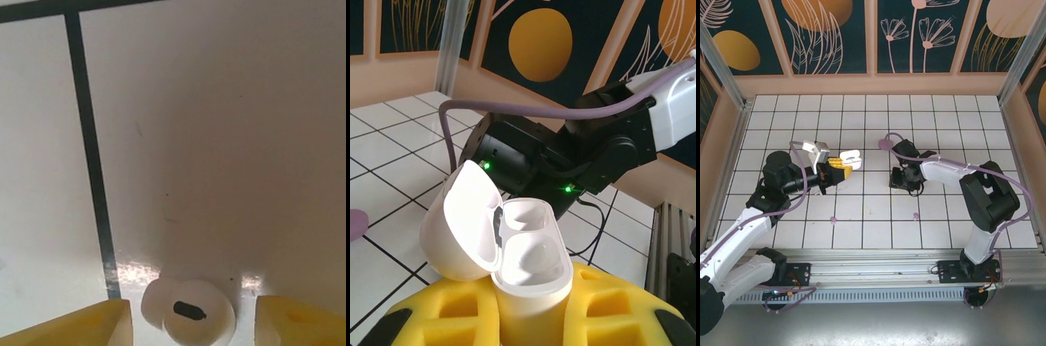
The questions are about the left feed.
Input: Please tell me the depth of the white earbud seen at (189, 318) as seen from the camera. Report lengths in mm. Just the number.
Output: 94
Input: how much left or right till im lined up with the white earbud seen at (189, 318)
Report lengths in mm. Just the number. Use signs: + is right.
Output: -1
